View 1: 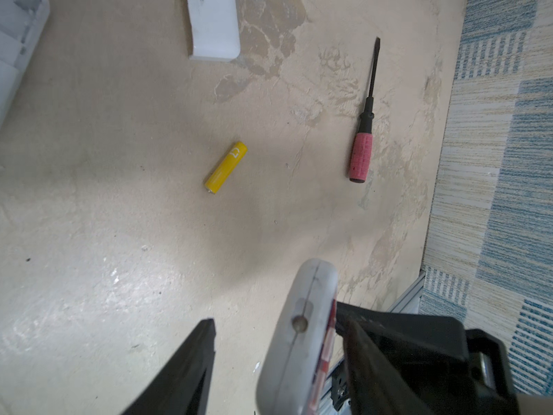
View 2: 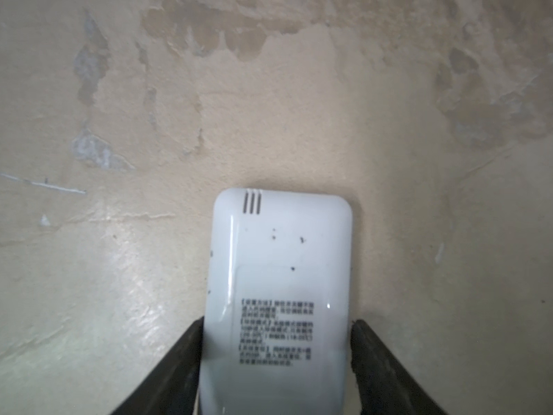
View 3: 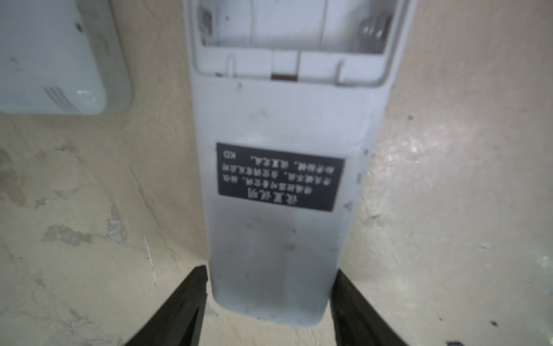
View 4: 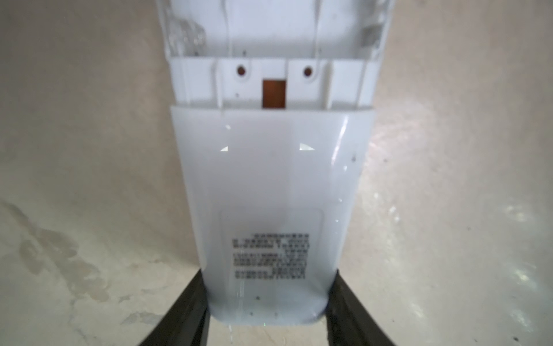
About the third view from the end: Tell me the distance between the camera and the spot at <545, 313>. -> The spot at <545, 313> sits about 0.106 meters away.
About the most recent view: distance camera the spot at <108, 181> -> Roughly 0.080 meters.
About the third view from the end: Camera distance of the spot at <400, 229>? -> Looks like 0.106 meters.
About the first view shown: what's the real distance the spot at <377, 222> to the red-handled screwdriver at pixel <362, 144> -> Straight line: 0.154 meters.
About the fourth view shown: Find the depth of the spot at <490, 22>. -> 0.050 meters, roughly.
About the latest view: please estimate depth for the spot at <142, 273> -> The camera is 0.107 meters from the spot at <142, 273>.
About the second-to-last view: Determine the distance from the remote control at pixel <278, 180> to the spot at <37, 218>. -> 0.155 meters
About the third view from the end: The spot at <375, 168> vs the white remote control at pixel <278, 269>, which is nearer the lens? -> Should be the white remote control at pixel <278, 269>.
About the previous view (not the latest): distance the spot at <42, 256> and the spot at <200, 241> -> Just about 0.124 meters.
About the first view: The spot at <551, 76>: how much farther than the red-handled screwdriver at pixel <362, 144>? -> Something like 0.132 meters.
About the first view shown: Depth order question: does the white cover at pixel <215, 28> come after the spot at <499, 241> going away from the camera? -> no
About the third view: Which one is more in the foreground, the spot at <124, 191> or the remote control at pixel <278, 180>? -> Closer: the remote control at pixel <278, 180>
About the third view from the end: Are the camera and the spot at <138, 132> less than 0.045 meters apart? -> no
